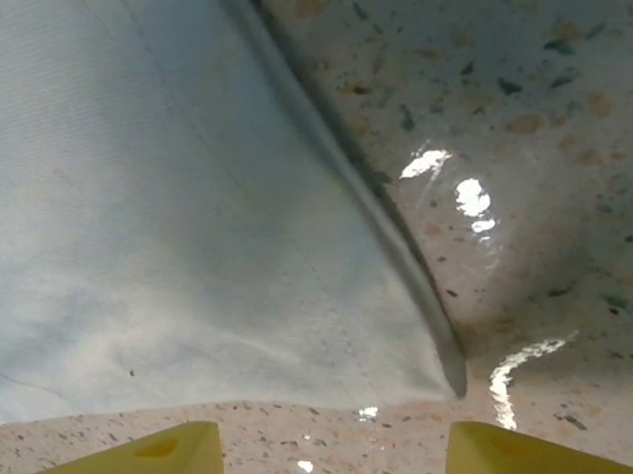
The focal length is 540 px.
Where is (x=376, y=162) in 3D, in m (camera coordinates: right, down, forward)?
(0.009, -0.011, 0.077)

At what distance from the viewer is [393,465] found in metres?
0.13

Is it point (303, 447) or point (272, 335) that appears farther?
point (303, 447)

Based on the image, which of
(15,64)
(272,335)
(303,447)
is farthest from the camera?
(303,447)

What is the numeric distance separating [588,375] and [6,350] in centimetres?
14.3

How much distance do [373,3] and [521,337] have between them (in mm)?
59

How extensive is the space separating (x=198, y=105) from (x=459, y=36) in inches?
1.51

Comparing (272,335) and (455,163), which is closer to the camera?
(455,163)

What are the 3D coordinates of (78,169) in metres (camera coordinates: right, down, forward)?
(-0.042, -0.012, 0.096)

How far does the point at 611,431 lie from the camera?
9.8cm

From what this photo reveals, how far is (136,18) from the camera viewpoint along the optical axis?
75mm

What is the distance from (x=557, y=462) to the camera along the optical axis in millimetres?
71

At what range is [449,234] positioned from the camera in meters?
0.08

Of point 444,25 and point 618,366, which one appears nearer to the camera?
point 444,25

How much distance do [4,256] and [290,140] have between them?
7.9 centimetres

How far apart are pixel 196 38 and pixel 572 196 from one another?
0.06m

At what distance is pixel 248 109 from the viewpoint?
0.256ft

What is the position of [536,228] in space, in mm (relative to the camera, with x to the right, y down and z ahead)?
(31, -1, 76)

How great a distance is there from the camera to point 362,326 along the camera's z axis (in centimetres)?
10.0

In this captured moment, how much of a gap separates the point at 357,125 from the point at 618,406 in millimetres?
69

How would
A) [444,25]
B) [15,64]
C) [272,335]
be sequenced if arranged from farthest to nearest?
[272,335], [15,64], [444,25]

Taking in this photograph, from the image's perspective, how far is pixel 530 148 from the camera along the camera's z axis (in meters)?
0.07

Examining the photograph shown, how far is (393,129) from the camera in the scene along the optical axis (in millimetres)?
73
